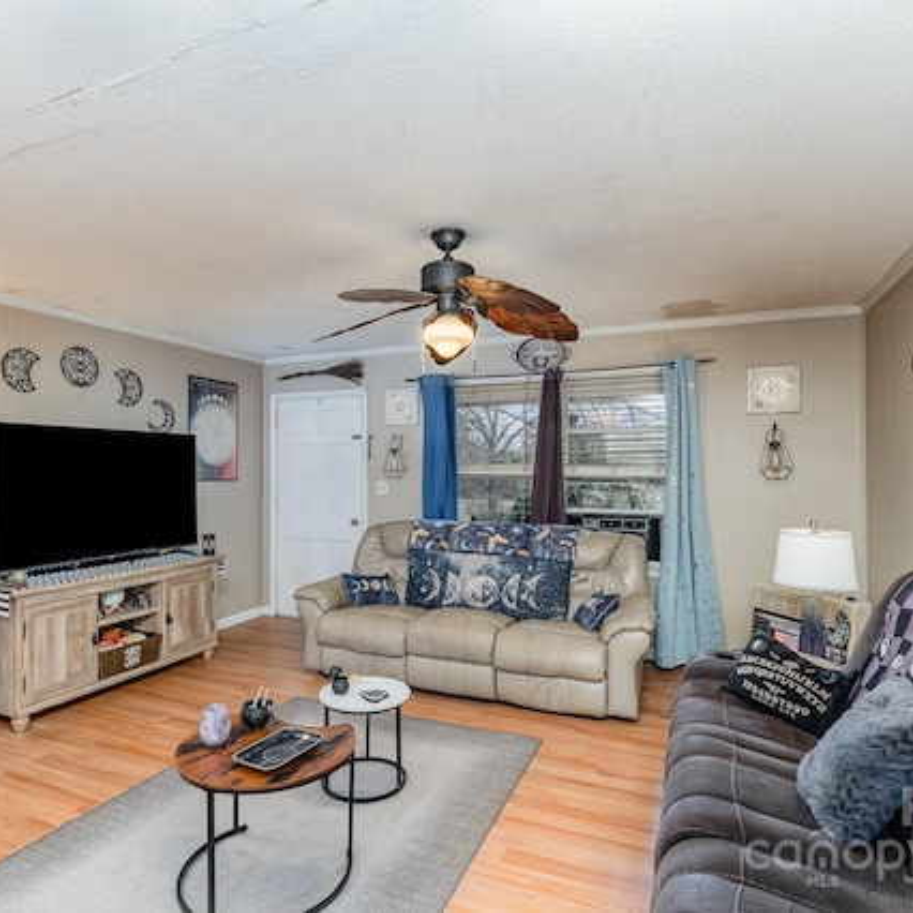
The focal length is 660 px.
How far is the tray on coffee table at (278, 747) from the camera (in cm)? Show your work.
Opposite edges: (244, 767), (314, 730)
Physical size ≈ 26.0 cm
Size in the image = √((314 − 244)² + (767 − 730)²) = 79 px
Depth = focal length × physical size ÷ size in the image = 660 × 26.0 ÷ 79 = 217.2 cm
